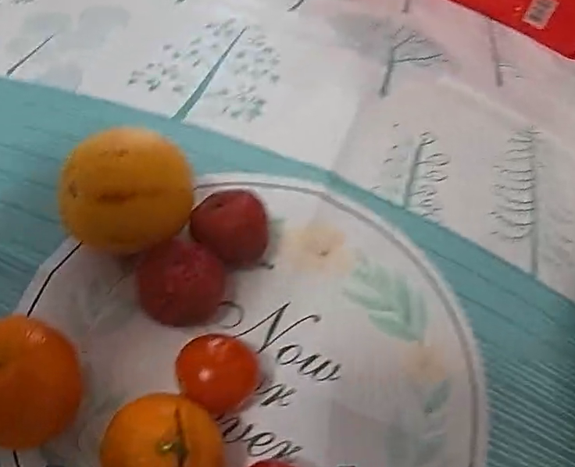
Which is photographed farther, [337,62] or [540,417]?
[337,62]

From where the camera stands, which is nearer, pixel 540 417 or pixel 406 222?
pixel 540 417

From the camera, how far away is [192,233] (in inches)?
7.24

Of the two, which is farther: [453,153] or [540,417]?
[453,153]

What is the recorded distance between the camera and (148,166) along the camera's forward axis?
16.4cm

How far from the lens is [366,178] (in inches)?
9.74

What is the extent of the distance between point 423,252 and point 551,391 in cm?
9.2

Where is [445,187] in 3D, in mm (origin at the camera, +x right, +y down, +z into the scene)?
(88, -28, 256)

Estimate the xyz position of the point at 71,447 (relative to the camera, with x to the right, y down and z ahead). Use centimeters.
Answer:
(-7.7, 7.5, 14.5)

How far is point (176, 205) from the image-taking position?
0.173 meters

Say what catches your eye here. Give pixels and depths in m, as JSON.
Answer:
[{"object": "white round plate", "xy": [355, 450], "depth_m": 0.165}, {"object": "orange", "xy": [160, 453], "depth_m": 0.120}, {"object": "large yellow fruit", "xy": [124, 189], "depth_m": 0.158}]

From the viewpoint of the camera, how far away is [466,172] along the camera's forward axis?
0.269 meters

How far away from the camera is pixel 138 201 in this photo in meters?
0.161

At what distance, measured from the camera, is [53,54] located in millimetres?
279

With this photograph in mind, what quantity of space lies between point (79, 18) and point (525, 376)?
14.28 inches

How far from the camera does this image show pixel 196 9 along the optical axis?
0.330 m

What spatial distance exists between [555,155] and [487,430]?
22.0cm

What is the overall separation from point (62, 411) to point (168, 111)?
0.575 feet
